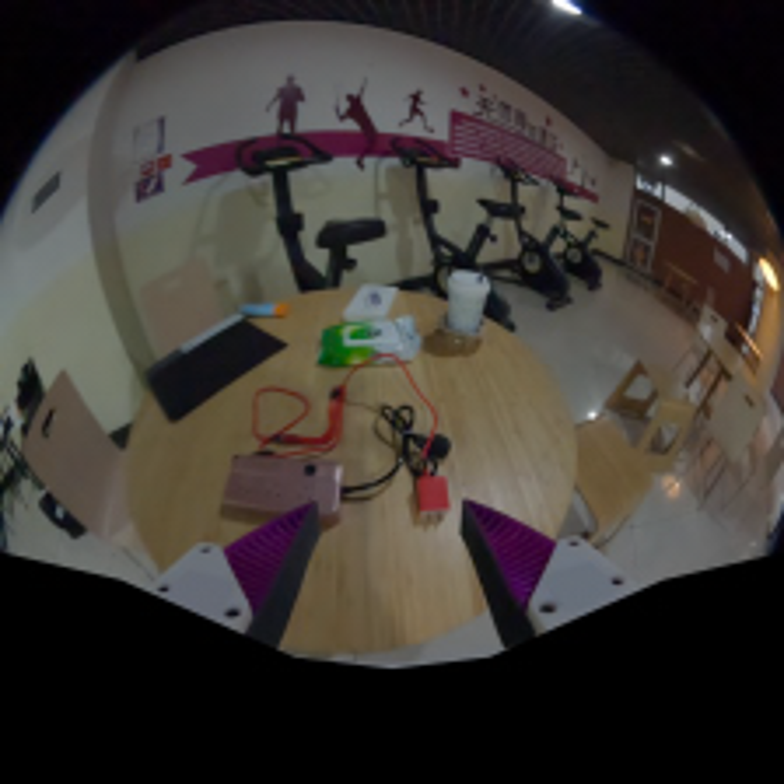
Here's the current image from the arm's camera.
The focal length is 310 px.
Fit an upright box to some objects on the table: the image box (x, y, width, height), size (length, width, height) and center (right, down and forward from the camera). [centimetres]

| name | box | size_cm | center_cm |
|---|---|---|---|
| red charger | [416, 472, 36, 46] | [5.1, 3.8, 2.8] | [5.2, 13.6, 38.0] |

